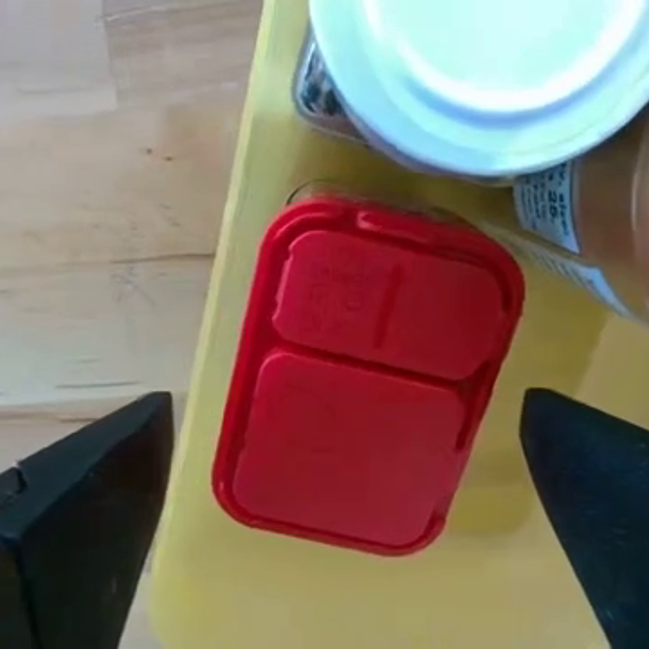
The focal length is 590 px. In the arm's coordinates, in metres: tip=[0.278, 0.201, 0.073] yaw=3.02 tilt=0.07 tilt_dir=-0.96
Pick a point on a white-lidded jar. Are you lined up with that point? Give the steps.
White-lidded jar: at (500, 73)
Where the gripper would land: (362, 418)
Gap right in the picture ~ 0.013 m
Gap up in the picture ~ 0.057 m
Picture right, in the arm's axes = (cos(yaw), sin(yaw)) = (cos(3.02), sin(3.02)) = (-0.993, 0.121)
Picture up, in the arm's axes = (-sin(yaw), cos(yaw)) = (-0.121, -0.993)
Move = gap right * picture right + gap up * picture up = 0.013 * (-0.993, 0.121) + 0.057 * (-0.121, -0.993) = (-0.020, -0.055) m
Target = tip + move = (0.278, 0.201) + (-0.020, -0.055) = (0.258, 0.146) m
Length of the move = sqrt((-0.020)**2 + (-0.055)**2) = 0.059 m
Lined up (within 0.02 m)? 0.059 >= 0.02, so no
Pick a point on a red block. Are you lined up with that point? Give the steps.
Red block: at (368, 401)
Where the gripper would land: (362, 418)
Gap right in the picture ~ 0.001 m
Gap up in the picture ~ 0.003 m
Picture right, in the arm's axes = (cos(yaw), sin(yaw)) = (cos(3.02), sin(3.02)) = (-0.993, 0.121)
Picture up, in the arm's axes = (-sin(yaw), cos(yaw)) = (-0.121, -0.993)
Move = gap right * picture right + gap up * picture up = 0.001 * (-0.993, 0.121) + 0.003 * (-0.121, -0.993) = (-0.001, -0.003) m
Target = tip + move = (0.278, 0.201) + (-0.001, -0.003) = (0.277, 0.198) m
Length of the move = sqrt((-0.001)**2 + (-0.003)**2) = 0.003 m
Lined up (within 0.02 m)? 0.003 < 0.02, so yes
